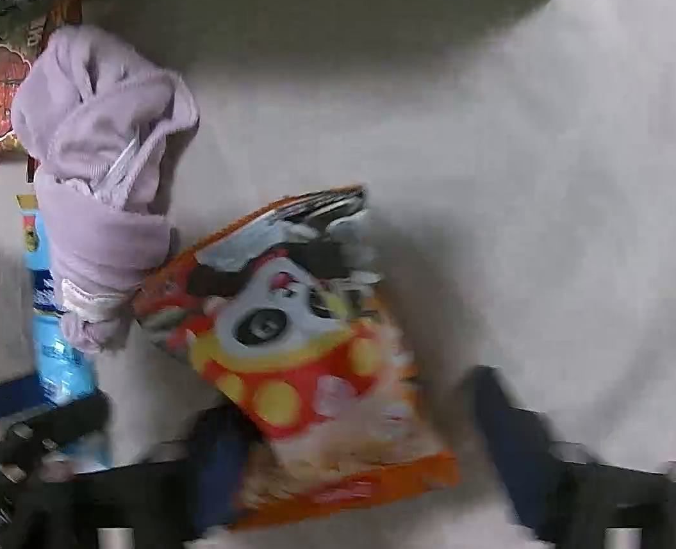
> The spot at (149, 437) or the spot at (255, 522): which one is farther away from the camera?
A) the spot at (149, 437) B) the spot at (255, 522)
A
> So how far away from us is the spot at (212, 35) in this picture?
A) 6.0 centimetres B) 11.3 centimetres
B
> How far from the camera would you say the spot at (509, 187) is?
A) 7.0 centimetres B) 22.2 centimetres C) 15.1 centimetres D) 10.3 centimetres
D
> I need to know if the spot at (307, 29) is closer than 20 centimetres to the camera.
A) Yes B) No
A
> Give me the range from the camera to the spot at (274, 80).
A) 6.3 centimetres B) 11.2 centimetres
B
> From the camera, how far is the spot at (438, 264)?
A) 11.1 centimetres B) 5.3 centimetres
A
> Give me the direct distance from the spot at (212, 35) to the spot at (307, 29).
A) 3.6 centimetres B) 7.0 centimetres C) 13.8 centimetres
A
